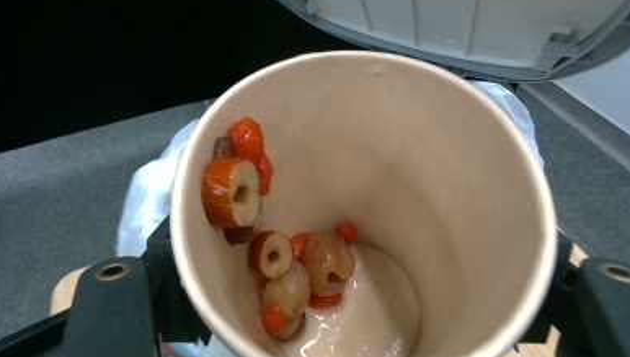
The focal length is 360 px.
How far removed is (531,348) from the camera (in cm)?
35.6

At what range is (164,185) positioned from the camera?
188mm

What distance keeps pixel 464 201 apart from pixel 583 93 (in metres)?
1.702

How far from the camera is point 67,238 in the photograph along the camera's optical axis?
1.178 m

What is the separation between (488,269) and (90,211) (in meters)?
1.445

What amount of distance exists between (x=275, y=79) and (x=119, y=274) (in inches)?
2.24

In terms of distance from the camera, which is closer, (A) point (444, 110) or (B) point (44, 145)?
(A) point (444, 110)

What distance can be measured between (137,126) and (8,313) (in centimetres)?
82.7

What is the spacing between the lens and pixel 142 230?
0.561 feet

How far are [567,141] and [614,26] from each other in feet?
5.040

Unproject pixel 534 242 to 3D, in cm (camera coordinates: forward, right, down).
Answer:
(7.0, 4.3, 1.2)

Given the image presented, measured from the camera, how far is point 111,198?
4.225ft

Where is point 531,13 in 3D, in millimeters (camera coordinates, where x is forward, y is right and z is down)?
(160, 98, -75)

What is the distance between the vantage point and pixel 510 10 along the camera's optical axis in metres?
0.165

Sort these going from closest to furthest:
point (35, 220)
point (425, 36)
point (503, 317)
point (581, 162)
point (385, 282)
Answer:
1. point (503, 317)
2. point (385, 282)
3. point (425, 36)
4. point (35, 220)
5. point (581, 162)

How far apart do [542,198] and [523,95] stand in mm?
1800

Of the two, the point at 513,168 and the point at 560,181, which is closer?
the point at 513,168

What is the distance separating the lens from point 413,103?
0.098m

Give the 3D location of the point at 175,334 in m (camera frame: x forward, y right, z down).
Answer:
(0.075, -0.030, 0.034)

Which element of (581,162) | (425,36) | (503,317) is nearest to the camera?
(503,317)

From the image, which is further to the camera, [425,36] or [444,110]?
[425,36]

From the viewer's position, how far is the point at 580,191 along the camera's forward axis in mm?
1236

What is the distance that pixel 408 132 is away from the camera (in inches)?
4.26
